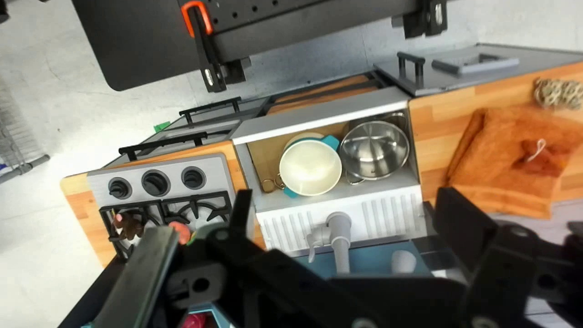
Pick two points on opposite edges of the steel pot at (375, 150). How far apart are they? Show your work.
Physical size ≈ 11.8 cm
Edges: (368, 121), (380, 179)
Size in the image = √((380 - 368)² + (179 - 121)²) = 59 px
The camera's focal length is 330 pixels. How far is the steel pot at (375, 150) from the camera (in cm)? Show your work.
Depth = focal length · physical size / size in the image = 330 · 11.8 / 59 = 66.0 cm
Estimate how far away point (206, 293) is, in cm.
9.9
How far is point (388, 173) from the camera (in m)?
0.656
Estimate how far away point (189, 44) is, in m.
0.451
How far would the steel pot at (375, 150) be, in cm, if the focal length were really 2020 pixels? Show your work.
Depth = focal length · physical size / size in the image = 2020 · 11.8 / 59 = 404.0 cm
